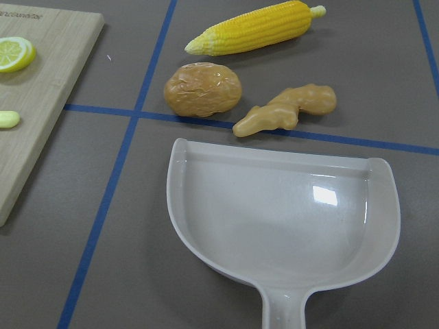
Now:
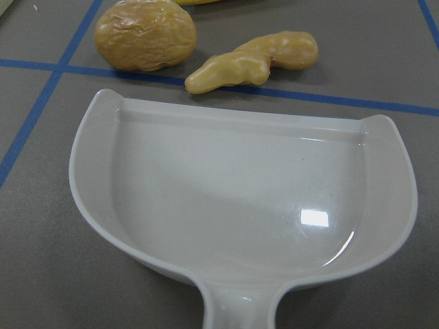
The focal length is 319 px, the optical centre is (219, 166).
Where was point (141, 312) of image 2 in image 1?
[212, 300]
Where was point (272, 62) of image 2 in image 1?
[300, 110]
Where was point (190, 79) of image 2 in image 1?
[237, 126]
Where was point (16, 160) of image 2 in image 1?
[115, 190]
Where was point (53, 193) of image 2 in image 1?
[145, 216]
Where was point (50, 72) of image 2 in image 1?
[129, 117]
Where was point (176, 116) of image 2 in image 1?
[227, 156]
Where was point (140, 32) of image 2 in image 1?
[202, 94]
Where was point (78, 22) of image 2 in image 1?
[144, 71]
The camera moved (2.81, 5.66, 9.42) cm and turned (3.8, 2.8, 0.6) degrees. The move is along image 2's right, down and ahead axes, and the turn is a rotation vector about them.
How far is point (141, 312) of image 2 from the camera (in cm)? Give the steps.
Same point in image 1: (212, 300)
Lens distortion: small
With the camera's turn undone = (212, 300) rotated by (-3.8, -2.8, -0.6) degrees = (197, 326)
Disparity in x = 197 - 141 = 56 px
Pixels from centre = 197 - 219 = -22 px
Depth = (focal length × move right - pixels from centre × move ahead) / disparity = (319 × 2.81 - (-22) × 9.42) / 56 = (896.39 - (-207.24)) / 56 = 1103.63 / 56 = 19.7 cm
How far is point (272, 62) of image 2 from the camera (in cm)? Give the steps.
Same point in image 1: (300, 110)
Lens distortion: small
With the camera's turn undone = (300, 110) rotated by (-3.8, -2.8, -0.6) degrees = (282, 131)
Disparity in y = 131 - 62 = 69 px
Pixels from centre = 131 - 166 = -35 px
Depth = (focal length × move down - pixels from centre × move ahead) / disparity = (319 × 5.66 - (-35) × 9.42) / 69 = (1805.54 - (-329.7)) / 69 = 2135.24 / 69 = 30.9 cm
